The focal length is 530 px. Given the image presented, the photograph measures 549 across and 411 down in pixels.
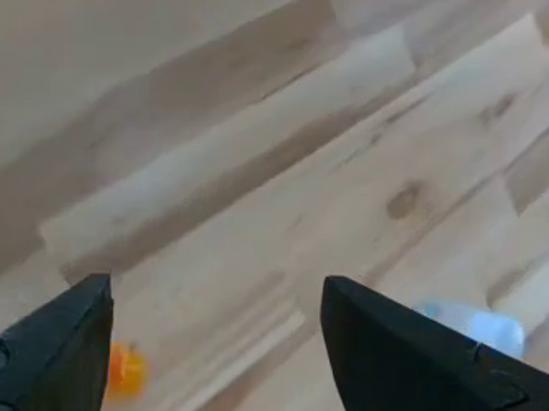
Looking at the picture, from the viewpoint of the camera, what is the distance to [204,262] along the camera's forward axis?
299mm

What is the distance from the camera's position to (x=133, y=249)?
27.6 centimetres

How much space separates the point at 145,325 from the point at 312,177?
0.139 m

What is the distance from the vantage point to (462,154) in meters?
0.423

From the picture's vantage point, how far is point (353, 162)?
1.188ft

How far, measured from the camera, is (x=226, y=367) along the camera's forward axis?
0.307 meters

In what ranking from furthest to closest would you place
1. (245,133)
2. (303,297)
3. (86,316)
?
(303,297) → (245,133) → (86,316)

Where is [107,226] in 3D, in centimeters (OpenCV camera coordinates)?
(-8.7, 1.1, 26.8)

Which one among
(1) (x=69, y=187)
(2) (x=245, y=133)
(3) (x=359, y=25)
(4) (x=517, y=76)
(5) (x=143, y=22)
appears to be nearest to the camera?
(1) (x=69, y=187)

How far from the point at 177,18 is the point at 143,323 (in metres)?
0.170

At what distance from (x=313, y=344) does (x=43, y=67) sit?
0.228m

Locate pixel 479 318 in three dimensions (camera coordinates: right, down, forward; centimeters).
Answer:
(12.3, 7.0, 35.2)

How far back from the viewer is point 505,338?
34.4 centimetres

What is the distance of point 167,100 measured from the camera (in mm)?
289

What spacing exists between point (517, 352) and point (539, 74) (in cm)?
24.4

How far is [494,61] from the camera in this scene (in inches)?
17.57

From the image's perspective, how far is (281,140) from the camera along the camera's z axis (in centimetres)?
33.0

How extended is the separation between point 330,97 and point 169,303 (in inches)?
6.59

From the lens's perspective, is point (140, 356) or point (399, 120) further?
point (399, 120)

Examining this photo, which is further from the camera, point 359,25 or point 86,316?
point 359,25

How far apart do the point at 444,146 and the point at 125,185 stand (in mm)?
245

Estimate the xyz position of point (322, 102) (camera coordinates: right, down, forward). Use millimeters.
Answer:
(28, -66, 349)

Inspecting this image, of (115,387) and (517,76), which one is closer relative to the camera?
(115,387)
